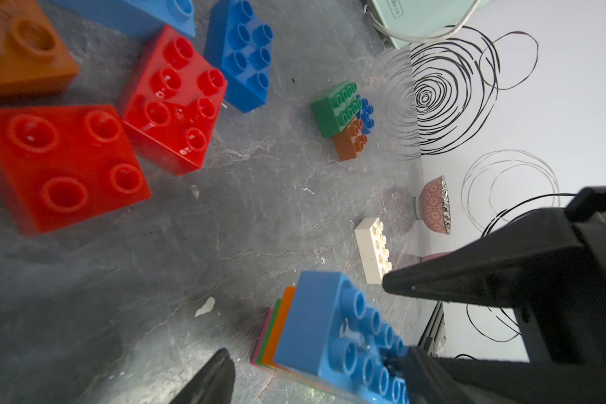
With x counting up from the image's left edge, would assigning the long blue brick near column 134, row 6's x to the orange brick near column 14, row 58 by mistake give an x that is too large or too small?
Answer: Too large.
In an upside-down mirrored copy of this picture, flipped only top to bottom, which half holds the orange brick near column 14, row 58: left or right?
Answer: Left.
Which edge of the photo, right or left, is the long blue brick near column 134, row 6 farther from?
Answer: Right.
